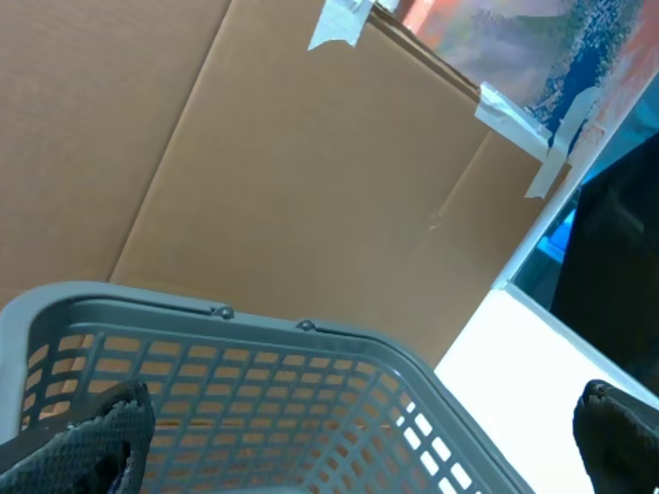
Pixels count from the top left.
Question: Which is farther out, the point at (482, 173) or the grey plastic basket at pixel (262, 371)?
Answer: The point at (482, 173), by depth.

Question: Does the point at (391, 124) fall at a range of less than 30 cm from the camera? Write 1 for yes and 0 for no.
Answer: 0

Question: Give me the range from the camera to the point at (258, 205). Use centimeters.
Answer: Close to 50.5 cm.

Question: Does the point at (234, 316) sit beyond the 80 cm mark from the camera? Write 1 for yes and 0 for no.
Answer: 0

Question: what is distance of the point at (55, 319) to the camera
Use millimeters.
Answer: Close to 344 mm.

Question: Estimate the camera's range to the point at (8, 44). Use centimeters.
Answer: Around 34.9 cm.

